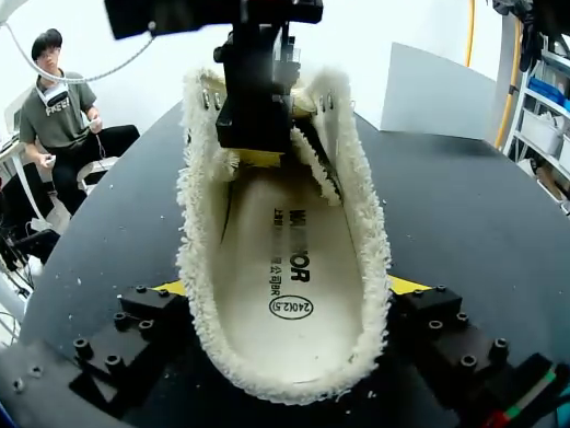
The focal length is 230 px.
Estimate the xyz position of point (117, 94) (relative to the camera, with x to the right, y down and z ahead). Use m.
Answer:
(-1.151, -0.772, 1.093)

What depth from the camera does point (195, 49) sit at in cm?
101.9

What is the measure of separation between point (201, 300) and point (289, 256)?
0.174 ft

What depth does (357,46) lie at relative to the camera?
1.032ft

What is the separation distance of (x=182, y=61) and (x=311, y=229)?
1448 mm

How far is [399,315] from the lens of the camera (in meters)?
0.07

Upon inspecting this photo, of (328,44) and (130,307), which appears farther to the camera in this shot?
(328,44)

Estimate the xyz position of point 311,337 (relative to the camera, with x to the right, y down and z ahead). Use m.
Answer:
(0.009, 0.047, 0.077)

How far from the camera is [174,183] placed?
0.654ft

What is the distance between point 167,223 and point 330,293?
0.13m

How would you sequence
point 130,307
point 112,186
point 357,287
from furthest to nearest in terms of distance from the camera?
point 112,186
point 357,287
point 130,307

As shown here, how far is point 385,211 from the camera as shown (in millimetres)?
172

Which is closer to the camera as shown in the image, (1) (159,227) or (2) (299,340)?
(2) (299,340)

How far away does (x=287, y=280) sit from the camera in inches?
3.88

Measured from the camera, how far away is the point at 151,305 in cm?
6.6

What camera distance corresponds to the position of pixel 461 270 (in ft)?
0.40

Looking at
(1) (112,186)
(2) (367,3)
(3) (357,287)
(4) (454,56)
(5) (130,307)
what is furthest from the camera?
(4) (454,56)

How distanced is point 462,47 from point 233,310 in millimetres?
1884

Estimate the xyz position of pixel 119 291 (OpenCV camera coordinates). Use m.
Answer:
(-0.103, 0.050, 0.110)

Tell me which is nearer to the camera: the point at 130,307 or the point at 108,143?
the point at 130,307

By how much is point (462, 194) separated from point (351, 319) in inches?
8.03

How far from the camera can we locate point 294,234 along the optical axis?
0.389ft

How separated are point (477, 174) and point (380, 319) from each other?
0.29m
